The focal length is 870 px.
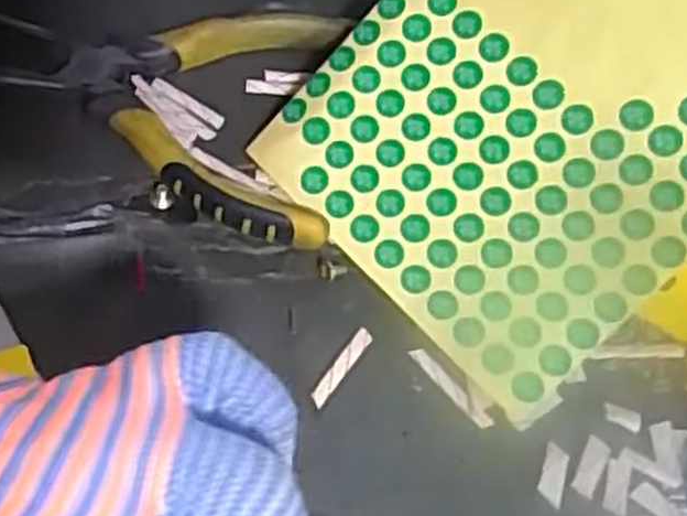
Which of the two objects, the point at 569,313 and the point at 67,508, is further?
the point at 569,313

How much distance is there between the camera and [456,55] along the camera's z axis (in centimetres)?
30.1

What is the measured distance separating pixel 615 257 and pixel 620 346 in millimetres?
33

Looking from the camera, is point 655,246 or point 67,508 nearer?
point 67,508

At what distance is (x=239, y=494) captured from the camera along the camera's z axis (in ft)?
0.529

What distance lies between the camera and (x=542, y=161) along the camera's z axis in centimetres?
29.3

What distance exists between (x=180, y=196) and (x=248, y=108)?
0.047m

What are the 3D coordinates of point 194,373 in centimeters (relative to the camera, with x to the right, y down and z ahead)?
(-3.2, 2.4, 18.2)

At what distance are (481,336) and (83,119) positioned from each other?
0.156 m

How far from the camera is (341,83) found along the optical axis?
0.995 ft

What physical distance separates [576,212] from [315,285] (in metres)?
0.087

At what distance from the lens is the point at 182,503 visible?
0.528 ft

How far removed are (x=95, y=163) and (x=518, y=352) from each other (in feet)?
0.511

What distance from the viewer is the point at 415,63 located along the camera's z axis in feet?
0.986

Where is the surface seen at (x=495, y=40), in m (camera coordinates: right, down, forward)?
(0.049, -0.073, 0.298)

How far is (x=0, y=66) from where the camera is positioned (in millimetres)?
299

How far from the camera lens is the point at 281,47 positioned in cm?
32.6

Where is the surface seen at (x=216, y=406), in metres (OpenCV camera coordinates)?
(-0.027, 0.031, 0.180)

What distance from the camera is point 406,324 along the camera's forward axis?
0.950 feet
